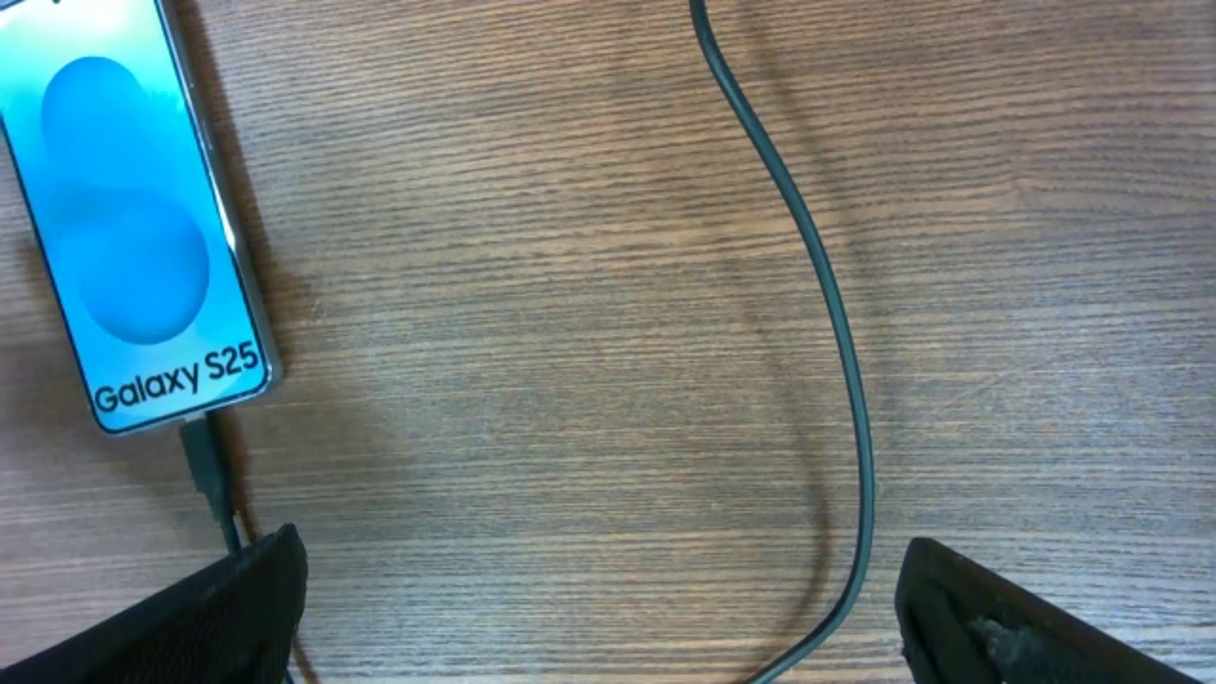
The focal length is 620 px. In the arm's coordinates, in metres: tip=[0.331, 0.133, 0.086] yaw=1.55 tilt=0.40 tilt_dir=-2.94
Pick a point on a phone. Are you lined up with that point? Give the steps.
Phone: at (103, 126)
Going straight down, the gripper lands at: (632, 441)
Gap right in the image ≈ -0.171 m
Gap up in the image ≈ 0.098 m
Image right, in the arm's axes = (cos(yaw), sin(yaw)) = (cos(1.55), sin(1.55)) = (0.021, 1.000)
Image up, in the arm's axes = (-sin(yaw), cos(yaw)) = (-1.000, 0.021)
Move = gap right * image right + gap up * image up = -0.171 * (0.021, 1.000) + 0.098 * (-1.000, 0.021) = (-0.102, -0.169) m
Goal = tip + move = (0.331, 0.133) + (-0.102, -0.169) = (0.229, -0.036) m
Length of the move = sqrt((-0.102)^2 + (-0.169)^2) = 0.197 m
Lined up (within 0.02 m)? 0.197 >= 0.02, so no
